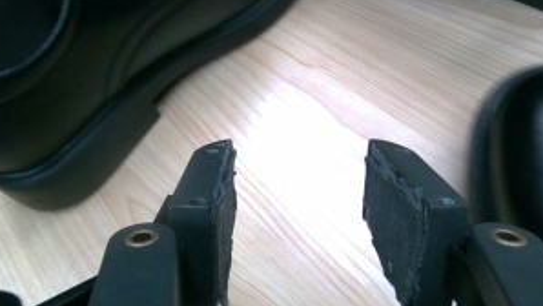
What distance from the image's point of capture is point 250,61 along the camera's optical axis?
0.812 ft

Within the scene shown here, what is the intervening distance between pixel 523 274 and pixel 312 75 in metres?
0.182

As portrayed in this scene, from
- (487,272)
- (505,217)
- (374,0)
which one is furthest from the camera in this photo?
(374,0)

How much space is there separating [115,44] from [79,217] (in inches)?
4.04

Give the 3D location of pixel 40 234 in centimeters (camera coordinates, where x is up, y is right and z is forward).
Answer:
(-4.7, -13.3, 22.5)

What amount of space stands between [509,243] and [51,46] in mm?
176

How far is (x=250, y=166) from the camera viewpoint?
21.3 centimetres

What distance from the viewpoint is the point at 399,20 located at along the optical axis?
23.4 centimetres

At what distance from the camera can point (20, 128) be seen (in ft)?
0.589

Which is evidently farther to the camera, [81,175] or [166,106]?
[166,106]

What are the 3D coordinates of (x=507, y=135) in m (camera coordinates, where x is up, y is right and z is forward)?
(0.006, 0.088, 0.147)

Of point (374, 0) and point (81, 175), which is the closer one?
point (81, 175)

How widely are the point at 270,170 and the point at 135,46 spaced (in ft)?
0.304

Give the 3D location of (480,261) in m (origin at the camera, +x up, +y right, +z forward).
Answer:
(-0.018, 0.035, 0.066)

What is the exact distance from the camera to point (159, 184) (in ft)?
0.727

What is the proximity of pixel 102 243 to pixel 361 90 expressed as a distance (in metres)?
0.164

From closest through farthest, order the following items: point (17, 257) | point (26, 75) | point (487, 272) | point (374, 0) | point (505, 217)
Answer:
point (487, 272)
point (505, 217)
point (26, 75)
point (17, 257)
point (374, 0)

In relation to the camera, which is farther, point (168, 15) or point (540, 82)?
point (168, 15)

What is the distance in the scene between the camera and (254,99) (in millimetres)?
233

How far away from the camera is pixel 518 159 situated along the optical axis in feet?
0.466

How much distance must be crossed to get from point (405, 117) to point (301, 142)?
0.181 feet

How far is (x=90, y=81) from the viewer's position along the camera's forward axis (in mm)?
189

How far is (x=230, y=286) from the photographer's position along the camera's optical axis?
187mm
